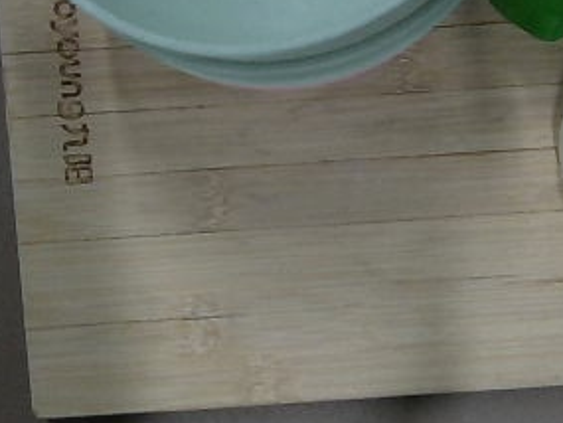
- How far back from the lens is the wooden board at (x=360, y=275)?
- 32.7 cm
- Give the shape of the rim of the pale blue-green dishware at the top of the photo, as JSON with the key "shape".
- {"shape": "round"}
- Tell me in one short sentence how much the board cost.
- I can't tell the board's price from the photo.
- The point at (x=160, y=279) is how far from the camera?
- 32.9 cm
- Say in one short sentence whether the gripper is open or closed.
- I can't tell, because no gripper is clearly visible in the photo.
